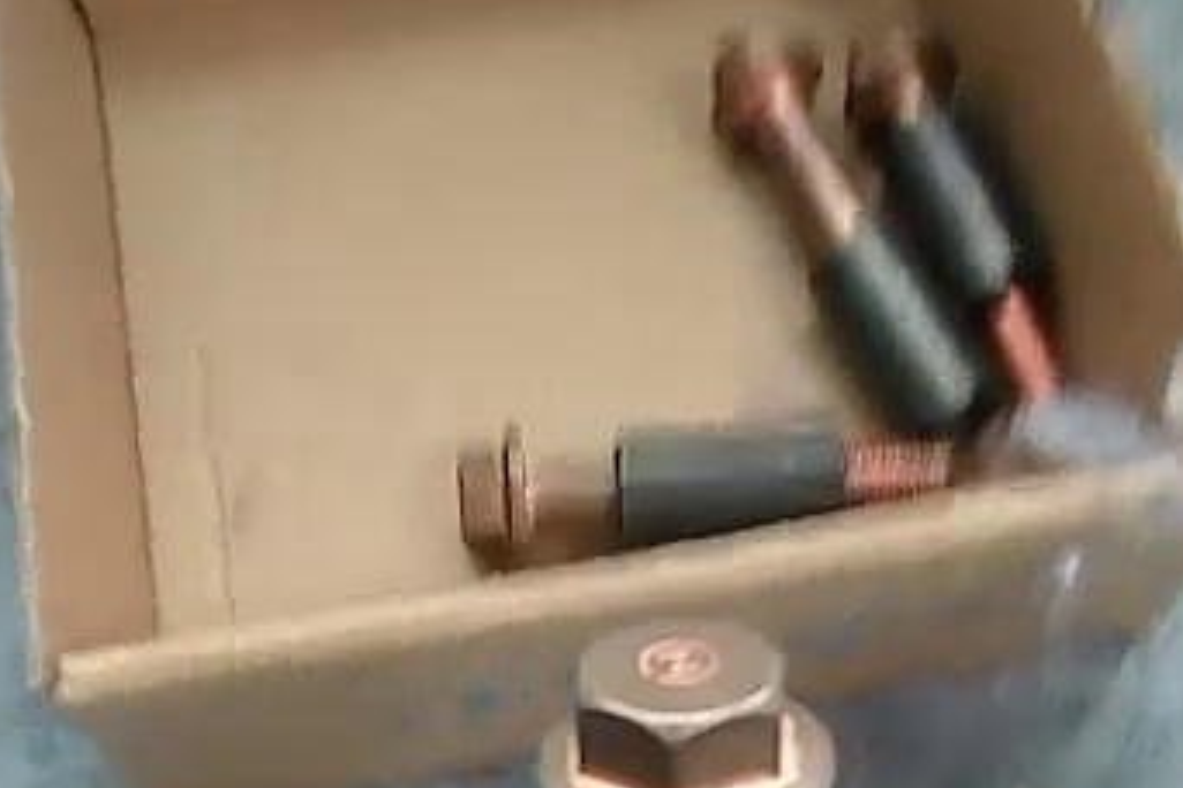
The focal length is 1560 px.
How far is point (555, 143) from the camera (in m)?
0.271
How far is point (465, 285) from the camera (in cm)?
26.0
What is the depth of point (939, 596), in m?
0.202
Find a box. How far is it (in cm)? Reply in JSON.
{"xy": [368, 184], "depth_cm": 26.6}
